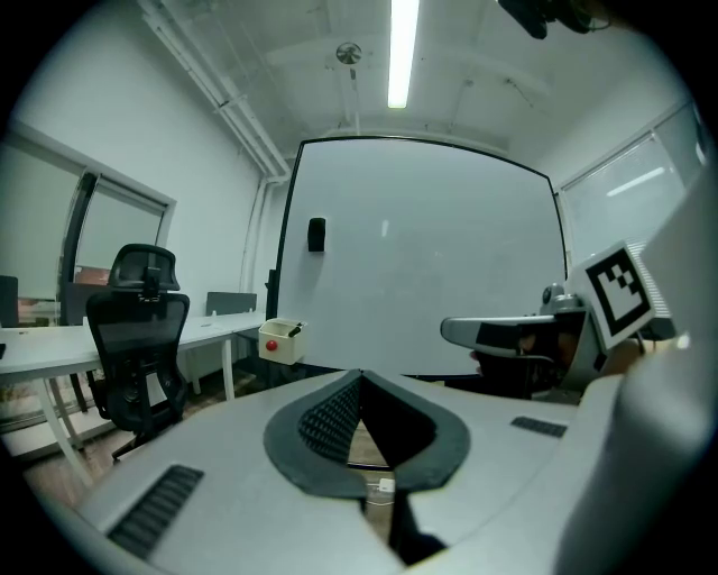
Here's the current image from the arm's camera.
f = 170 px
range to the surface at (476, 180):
50.0 cm
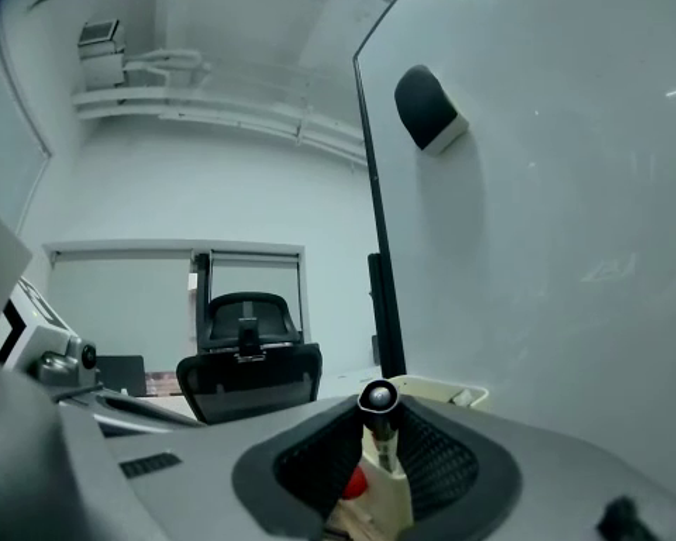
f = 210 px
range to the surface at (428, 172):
20.8 cm
